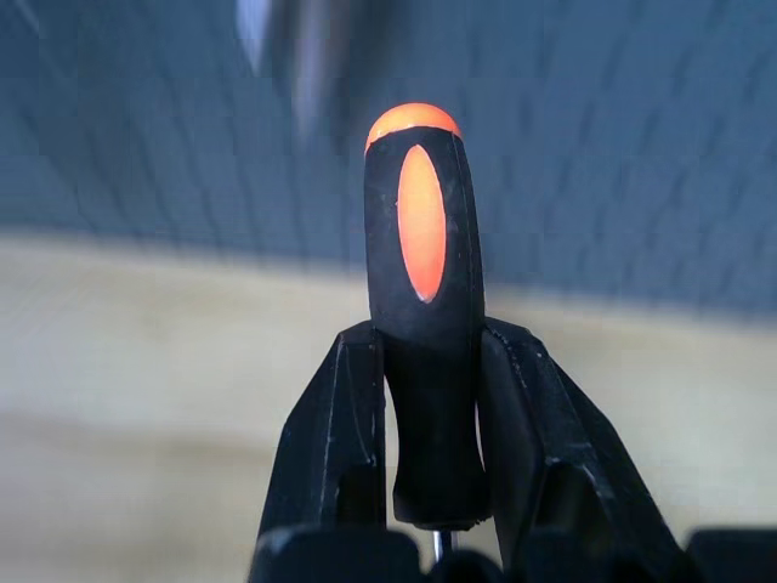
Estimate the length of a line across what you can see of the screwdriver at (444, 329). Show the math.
Physical size ≈ 1.9 cm
Edges: (380, 333), (481, 327)
Size in the image = √((481 − 380)² + (333 − 327)²) = 101 px
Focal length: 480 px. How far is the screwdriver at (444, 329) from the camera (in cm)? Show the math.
Distance = focal length × physical size ÷ size in the image = 480 × 1.9 ÷ 101 = 9.0 cm
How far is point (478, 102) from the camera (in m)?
0.174
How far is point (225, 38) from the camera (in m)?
0.164
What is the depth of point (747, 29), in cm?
14.6
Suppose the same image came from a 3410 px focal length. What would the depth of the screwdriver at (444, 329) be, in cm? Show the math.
Distance = focal length × physical size ÷ size in the image = 3410 × 1.9 ÷ 101 = 64.1 cm
